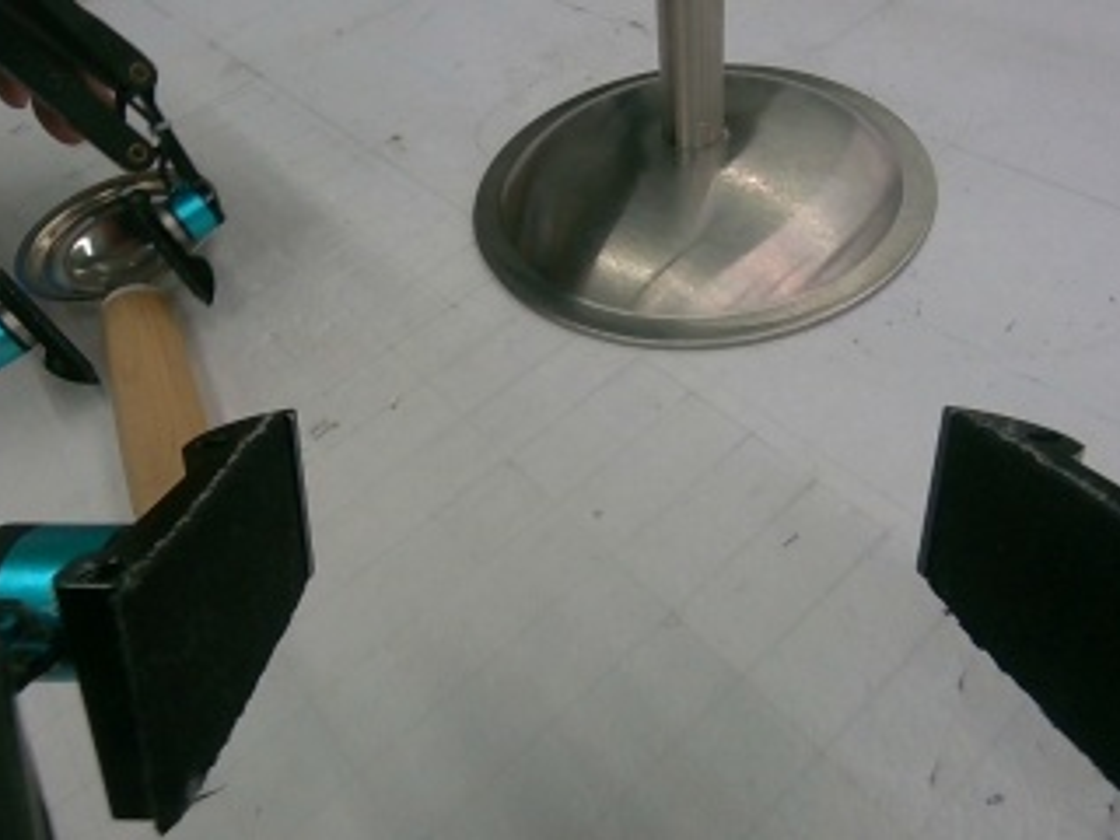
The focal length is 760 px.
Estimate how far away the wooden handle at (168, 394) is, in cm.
20.1
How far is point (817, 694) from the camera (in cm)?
14.9
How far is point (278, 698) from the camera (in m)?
0.17
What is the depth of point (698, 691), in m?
0.15
